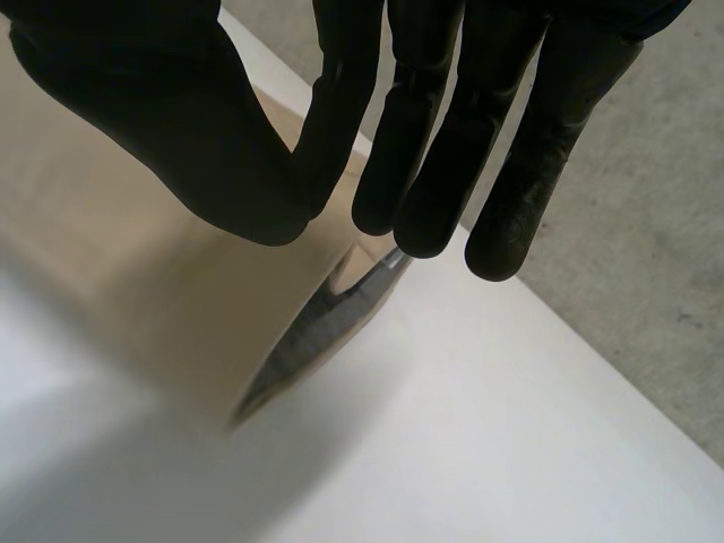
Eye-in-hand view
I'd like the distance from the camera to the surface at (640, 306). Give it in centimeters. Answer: Roughly 57.1 centimeters
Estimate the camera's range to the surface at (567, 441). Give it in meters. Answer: Roughly 0.359 meters
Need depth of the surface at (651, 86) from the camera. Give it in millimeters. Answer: Roughly 526 millimeters
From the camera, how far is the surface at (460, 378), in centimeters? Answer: Roughly 33.0 centimeters
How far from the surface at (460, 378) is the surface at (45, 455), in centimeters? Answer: Roughly 25.8 centimeters
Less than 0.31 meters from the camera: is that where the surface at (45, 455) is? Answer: Yep
